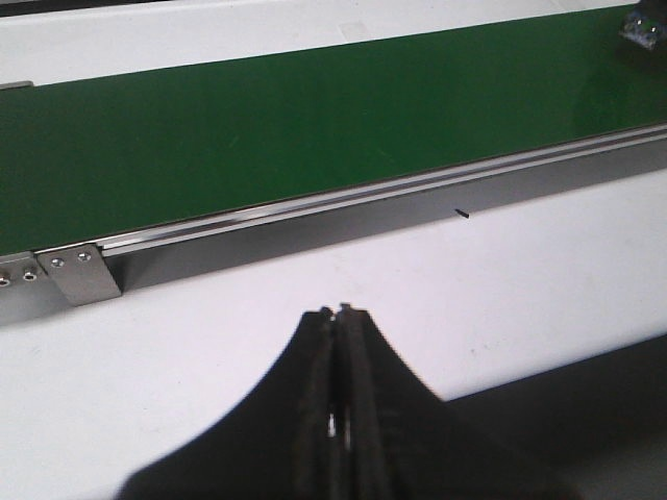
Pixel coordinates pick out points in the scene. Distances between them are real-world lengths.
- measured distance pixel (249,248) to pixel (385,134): 5.4 in
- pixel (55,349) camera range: 13.6 in
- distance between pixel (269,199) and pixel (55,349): 6.9 in
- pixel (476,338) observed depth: 14.7 in
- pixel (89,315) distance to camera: 14.2 in
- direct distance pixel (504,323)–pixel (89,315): 11.8 in
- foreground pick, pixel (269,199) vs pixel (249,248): Pixel (269,199)
